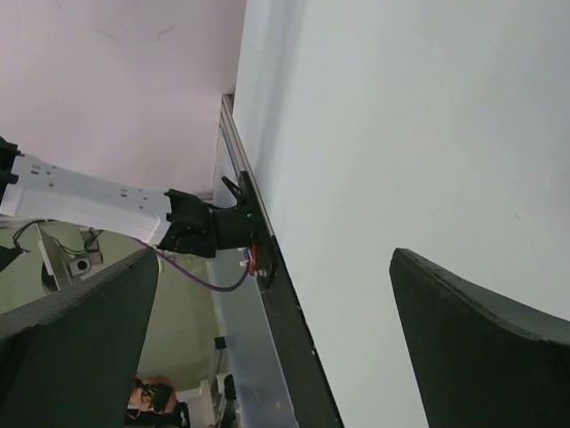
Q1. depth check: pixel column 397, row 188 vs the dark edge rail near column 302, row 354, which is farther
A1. From the camera's viewpoint, the farther of pixel column 397, row 188 and the dark edge rail near column 302, row 354 is the dark edge rail near column 302, row 354.

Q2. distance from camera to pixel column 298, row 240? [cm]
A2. The z-distance from the camera to pixel column 298, row 240 is 48.0 centimeters.

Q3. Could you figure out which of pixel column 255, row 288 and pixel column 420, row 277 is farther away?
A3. Looking at pixel column 255, row 288 and pixel column 420, row 277, the one further back is pixel column 255, row 288.

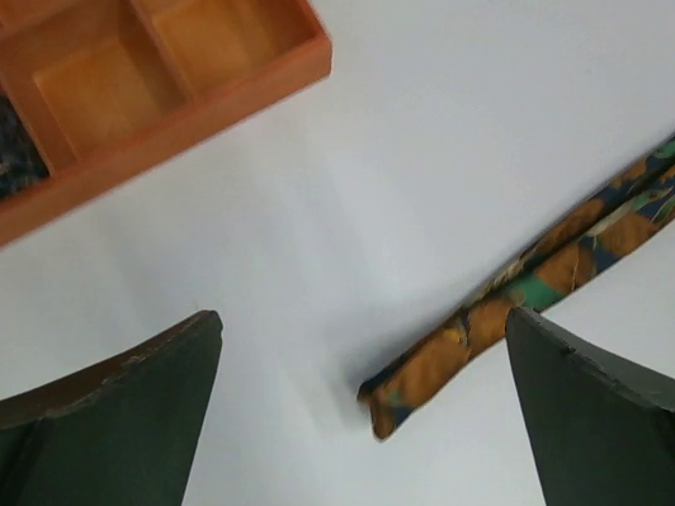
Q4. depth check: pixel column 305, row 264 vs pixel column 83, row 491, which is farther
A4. From the camera's viewpoint, the farther of pixel column 305, row 264 and pixel column 83, row 491 is pixel column 305, row 264.

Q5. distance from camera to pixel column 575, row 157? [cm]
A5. The z-distance from the camera to pixel column 575, row 157 is 33.8 centimeters.

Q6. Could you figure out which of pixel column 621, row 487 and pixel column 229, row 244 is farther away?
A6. Looking at pixel column 621, row 487 and pixel column 229, row 244, the one further back is pixel column 229, row 244.

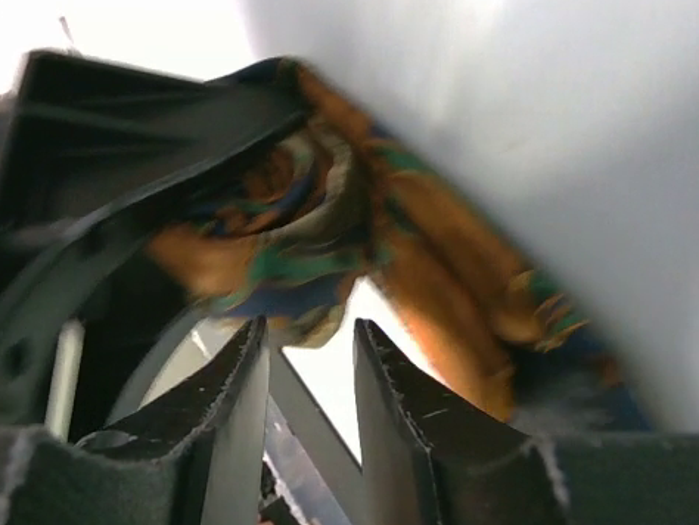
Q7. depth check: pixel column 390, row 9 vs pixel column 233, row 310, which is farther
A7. From the camera's viewpoint, the farther of pixel column 390, row 9 and pixel column 233, row 310 is pixel column 233, row 310.

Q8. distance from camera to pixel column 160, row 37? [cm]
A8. The z-distance from the camera to pixel column 160, row 37 is 32.2 centimeters.

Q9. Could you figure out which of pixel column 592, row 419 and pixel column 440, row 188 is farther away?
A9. Looking at pixel column 592, row 419 and pixel column 440, row 188, the one further back is pixel column 440, row 188.

